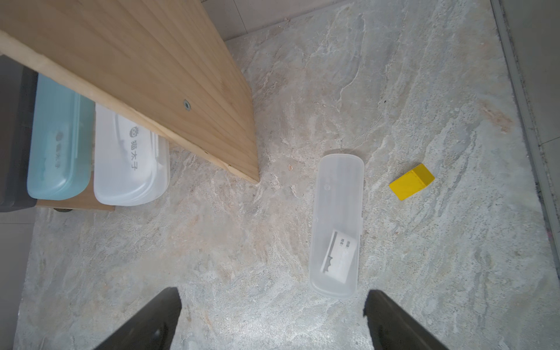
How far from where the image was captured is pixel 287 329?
0.33 m

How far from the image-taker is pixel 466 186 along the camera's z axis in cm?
29.2

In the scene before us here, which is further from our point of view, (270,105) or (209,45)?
(270,105)

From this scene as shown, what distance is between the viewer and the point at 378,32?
0.36 metres

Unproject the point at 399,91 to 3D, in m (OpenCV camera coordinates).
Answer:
(0.222, -0.151, 0.339)

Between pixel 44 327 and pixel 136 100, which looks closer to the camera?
pixel 136 100

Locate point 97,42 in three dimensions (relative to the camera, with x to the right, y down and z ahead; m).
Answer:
(-0.108, -0.083, 0.122)

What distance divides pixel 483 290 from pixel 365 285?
14.8 cm

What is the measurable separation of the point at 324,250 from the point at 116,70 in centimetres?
31.6

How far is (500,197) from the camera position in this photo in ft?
0.91

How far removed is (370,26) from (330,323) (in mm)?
498

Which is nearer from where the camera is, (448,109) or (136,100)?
(136,100)

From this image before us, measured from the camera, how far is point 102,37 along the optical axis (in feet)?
0.41

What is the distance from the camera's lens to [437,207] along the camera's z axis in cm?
29.9

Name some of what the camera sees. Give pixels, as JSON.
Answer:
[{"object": "clear case", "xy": [336, 224]}]

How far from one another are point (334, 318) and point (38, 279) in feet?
2.57

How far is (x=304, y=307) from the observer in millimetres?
331

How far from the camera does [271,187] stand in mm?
381
